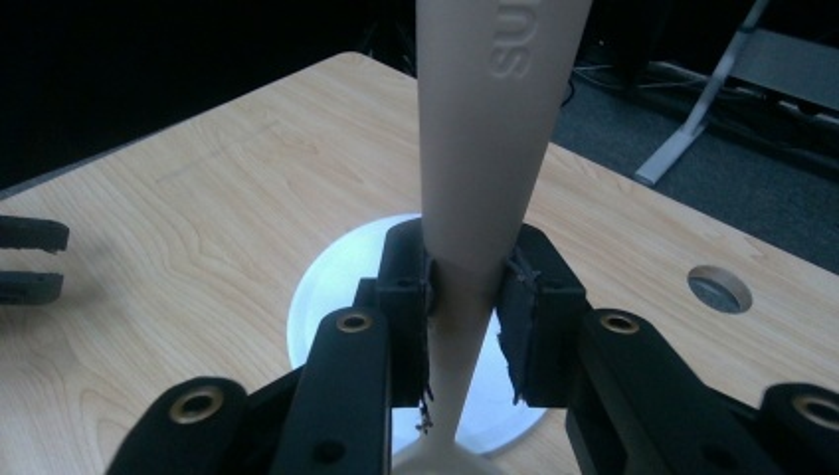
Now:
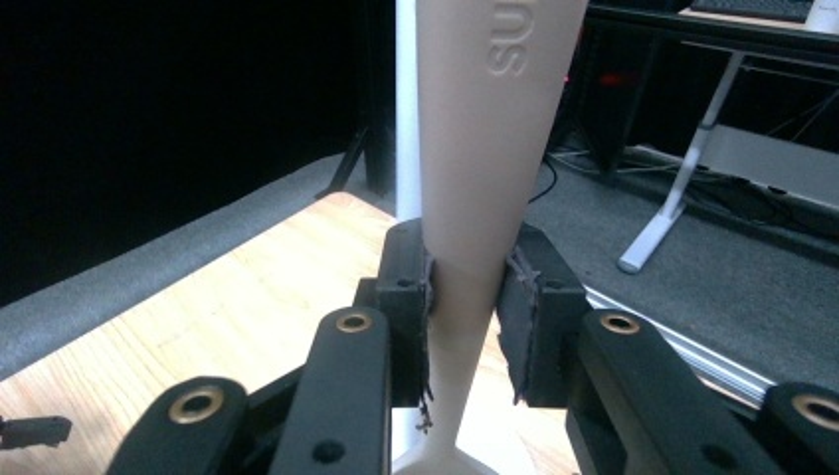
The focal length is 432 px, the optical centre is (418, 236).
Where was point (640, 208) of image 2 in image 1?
[659, 125]
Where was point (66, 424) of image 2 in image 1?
[64, 230]
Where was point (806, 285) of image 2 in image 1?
[824, 207]
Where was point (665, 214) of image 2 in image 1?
[686, 131]
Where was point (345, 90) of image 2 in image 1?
out of view
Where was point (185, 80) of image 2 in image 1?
out of view
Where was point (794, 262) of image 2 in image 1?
[815, 184]
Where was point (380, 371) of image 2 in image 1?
on the gripper
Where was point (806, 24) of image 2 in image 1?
out of view
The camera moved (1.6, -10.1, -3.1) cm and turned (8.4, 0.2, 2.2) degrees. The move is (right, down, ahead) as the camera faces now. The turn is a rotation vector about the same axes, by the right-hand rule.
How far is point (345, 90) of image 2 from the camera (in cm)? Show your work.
In image 1: out of view, so can't triangulate
Estimated depth ≈ 169.2 cm
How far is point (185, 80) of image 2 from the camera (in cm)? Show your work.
In image 1: out of view, so can't triangulate
Estimated depth ≈ 122.4 cm
